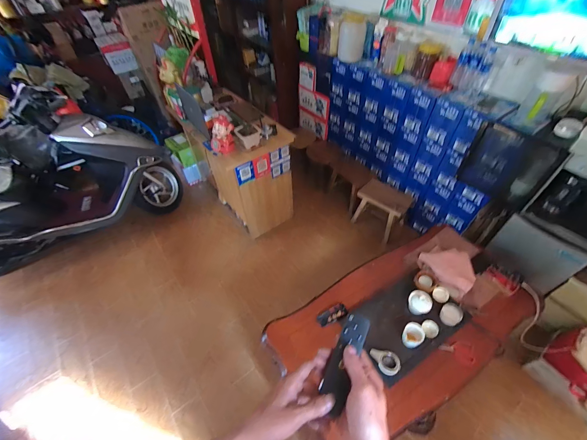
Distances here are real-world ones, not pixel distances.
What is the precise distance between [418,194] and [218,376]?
1730mm

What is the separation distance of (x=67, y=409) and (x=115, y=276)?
31.79 inches

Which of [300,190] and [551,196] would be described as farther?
[300,190]

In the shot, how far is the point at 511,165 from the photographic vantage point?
134.0 cm

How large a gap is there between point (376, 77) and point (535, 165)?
103.7 centimetres

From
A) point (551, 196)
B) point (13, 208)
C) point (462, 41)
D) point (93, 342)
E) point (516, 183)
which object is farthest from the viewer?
point (13, 208)

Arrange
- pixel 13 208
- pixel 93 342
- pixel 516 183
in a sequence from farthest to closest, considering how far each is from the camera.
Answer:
pixel 13 208, pixel 93 342, pixel 516 183

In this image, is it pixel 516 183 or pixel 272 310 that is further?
pixel 272 310

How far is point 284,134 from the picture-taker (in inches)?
65.76

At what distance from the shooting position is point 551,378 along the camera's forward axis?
1233mm

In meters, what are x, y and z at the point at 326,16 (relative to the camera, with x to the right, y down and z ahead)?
(0.233, -1.417, 1.887)

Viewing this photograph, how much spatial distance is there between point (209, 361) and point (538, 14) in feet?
7.879

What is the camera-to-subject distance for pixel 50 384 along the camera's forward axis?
60.10 inches

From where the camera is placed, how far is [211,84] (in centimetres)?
198.4

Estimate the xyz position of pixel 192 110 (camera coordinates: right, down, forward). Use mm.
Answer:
(-621, -677, 1672)

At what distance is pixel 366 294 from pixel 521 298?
678 mm

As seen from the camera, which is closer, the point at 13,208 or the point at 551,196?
the point at 551,196

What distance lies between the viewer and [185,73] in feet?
6.490

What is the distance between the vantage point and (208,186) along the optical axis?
2.581 metres

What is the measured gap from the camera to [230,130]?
59.38 inches

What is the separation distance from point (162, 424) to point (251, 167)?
4.792 ft

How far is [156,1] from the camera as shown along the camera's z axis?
2087mm

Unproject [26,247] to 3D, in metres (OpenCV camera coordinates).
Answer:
(-2.053, 0.215, 2.078)
